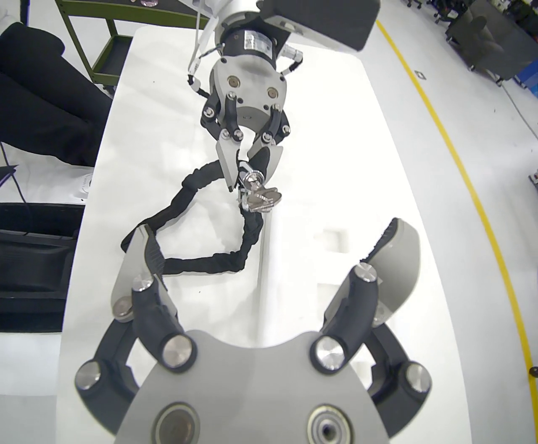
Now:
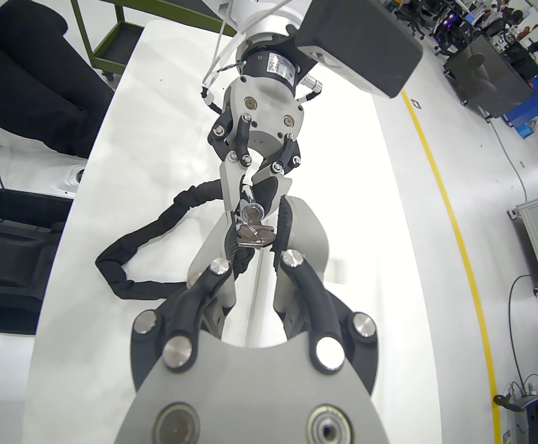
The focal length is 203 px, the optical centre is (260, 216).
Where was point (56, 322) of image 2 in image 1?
[81, 308]
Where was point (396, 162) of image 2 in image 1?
[404, 137]
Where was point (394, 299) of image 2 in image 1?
hidden
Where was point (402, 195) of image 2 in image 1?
[414, 171]
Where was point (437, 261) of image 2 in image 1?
[457, 234]
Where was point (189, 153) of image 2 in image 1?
[186, 147]
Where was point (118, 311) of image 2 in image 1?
hidden
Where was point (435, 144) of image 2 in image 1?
[445, 113]
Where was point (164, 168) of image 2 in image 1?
[163, 163]
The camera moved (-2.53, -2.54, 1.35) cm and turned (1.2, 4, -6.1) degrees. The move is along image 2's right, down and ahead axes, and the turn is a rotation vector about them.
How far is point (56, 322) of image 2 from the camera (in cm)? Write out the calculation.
Same point in image 1: (81, 308)
Lens distortion: too large to triangulate
Depth: about 22.6 cm
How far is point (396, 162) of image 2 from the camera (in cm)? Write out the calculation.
Same point in image 1: (404, 137)
Lens distortion: too large to triangulate
Depth: about 157.3 cm
